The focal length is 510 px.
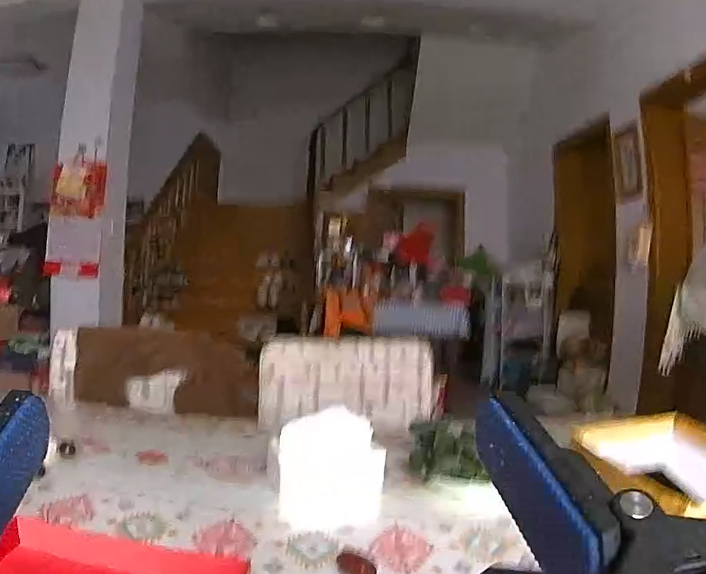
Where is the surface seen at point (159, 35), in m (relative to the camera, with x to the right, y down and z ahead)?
(-1.569, -2.112, 3.665)

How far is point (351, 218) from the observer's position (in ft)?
11.56

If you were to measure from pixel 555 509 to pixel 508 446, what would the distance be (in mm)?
21

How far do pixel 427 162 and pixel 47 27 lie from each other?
3.90 m

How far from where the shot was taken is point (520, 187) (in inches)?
190.24

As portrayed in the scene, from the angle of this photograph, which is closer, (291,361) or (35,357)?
(291,361)

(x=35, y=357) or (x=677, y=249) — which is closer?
(x=35, y=357)

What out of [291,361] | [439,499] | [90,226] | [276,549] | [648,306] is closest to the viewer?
[276,549]

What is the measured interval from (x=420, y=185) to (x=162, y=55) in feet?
9.27

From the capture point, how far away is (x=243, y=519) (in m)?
0.53

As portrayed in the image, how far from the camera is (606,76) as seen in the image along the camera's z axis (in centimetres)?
310.0

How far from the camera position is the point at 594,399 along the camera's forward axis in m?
3.10

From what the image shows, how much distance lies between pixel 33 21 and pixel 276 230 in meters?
2.87

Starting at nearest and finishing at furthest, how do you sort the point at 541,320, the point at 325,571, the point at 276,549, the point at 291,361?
the point at 325,571 → the point at 276,549 → the point at 291,361 → the point at 541,320

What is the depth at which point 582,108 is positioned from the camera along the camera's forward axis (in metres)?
3.53

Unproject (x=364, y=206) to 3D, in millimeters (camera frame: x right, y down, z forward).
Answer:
(121, -795, 4999)

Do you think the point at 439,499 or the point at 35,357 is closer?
the point at 439,499

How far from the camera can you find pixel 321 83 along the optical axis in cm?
513.0

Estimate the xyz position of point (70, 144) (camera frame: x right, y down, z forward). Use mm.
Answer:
(-1606, -810, 2509)

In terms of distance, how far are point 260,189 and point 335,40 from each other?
6.125 feet

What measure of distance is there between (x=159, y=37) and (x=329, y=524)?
4.25 m

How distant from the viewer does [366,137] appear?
5.13 metres

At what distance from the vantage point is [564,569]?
74 mm
